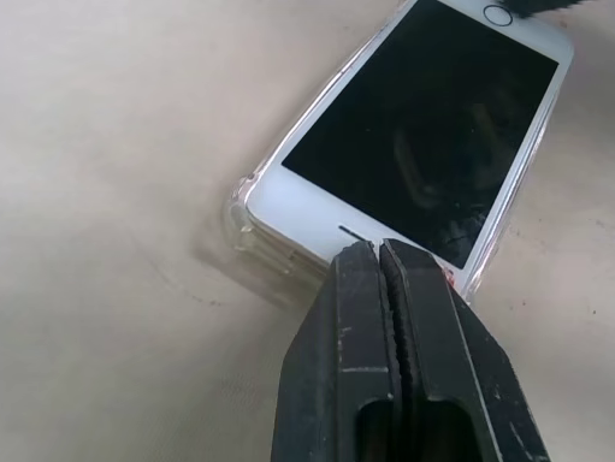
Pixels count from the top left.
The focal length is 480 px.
Range to the point at (x=580, y=327)? -> ~111 mm
I want to know how far the point at (x=53, y=195) is from the camera. -> ~107 mm
More than 300 mm between the camera and the point at (x=463, y=11)? Return a boolean. -> False
